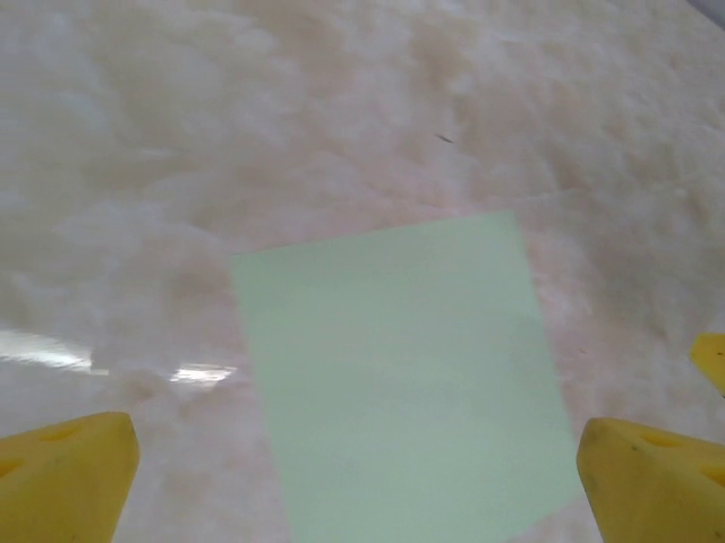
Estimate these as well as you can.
Side of the sheet seen at (x=402, y=375) with respect to the end effector: left or right?
right
Project the fingertip-to-sheet seen at (x=402, y=375) vector onto the approach axis: how long is it (millimetres)?
about 125 mm
